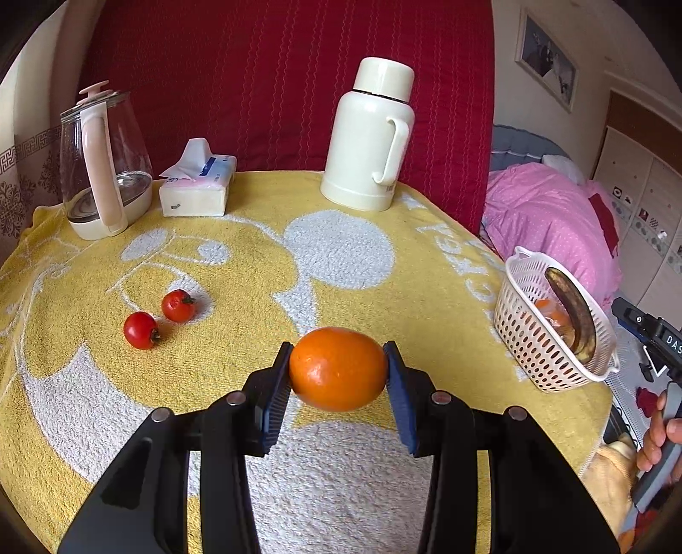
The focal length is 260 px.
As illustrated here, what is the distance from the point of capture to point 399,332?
0.226 metres

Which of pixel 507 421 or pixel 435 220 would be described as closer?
pixel 507 421

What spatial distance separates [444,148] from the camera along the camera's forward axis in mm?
923

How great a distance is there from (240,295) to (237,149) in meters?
0.693

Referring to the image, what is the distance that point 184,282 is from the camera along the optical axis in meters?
0.215

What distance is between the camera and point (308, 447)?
139 mm

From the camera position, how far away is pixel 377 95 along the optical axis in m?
0.304

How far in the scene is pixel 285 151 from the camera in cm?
76.7

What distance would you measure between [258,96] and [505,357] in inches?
35.20

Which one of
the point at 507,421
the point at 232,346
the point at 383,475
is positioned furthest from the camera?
the point at 232,346

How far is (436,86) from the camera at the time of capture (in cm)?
79.1

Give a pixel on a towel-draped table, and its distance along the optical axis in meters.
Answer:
(383, 264), 0.297 meters

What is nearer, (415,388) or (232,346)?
(415,388)

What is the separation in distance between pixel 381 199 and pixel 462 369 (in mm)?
290

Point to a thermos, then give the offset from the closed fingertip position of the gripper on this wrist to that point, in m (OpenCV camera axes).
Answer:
(373, 136), offset (0.049, -0.238, 0.197)

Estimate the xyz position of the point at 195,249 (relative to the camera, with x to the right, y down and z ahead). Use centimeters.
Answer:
(-15.1, -3.4, 24.7)

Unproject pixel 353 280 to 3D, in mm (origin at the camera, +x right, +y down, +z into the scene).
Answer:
(15, -1, 269)

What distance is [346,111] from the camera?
12.73 inches

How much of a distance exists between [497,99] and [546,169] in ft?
1.719
